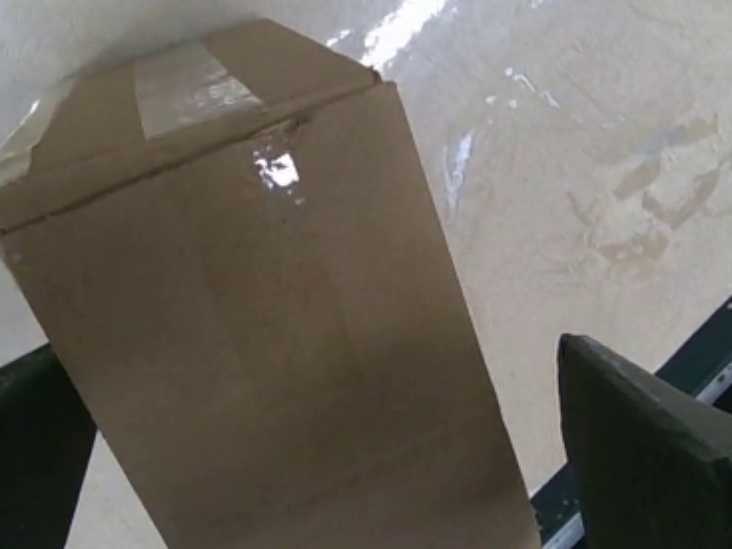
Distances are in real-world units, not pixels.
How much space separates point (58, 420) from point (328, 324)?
4.6 centimetres

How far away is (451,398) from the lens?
135 mm

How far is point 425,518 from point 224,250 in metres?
0.063

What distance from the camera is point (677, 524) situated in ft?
0.306

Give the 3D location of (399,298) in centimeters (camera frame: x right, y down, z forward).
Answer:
(0.5, 0.4, 12.5)

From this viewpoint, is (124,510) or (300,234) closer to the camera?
(300,234)

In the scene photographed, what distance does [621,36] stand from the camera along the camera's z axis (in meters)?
0.238

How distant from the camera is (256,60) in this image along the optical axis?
0.150 m

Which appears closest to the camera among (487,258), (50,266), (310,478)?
(50,266)

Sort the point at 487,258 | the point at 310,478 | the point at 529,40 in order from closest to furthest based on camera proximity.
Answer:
the point at 310,478, the point at 529,40, the point at 487,258

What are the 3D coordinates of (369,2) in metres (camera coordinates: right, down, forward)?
(0.001, -0.077, 0.215)

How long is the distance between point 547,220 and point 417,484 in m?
0.140

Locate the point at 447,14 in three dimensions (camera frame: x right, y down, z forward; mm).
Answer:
(24, -76, 222)

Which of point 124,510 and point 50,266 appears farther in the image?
point 124,510

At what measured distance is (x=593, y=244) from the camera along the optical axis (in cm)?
26.6

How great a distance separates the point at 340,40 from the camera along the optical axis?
0.714ft

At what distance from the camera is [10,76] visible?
0.200 meters

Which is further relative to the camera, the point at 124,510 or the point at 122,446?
the point at 124,510

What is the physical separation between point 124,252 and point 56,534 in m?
0.049

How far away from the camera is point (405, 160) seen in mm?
118

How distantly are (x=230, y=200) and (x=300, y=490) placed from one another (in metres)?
0.052

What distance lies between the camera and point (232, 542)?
0.135 metres
